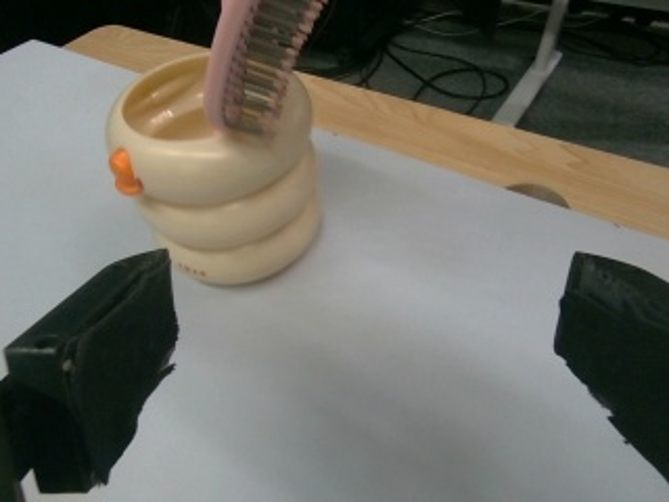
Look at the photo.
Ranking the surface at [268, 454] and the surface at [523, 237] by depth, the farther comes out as the surface at [523, 237].
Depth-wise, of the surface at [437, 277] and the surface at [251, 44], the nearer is the surface at [251, 44].
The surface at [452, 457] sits 20.1 cm from the camera.
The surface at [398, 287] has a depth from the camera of 26.0 cm.
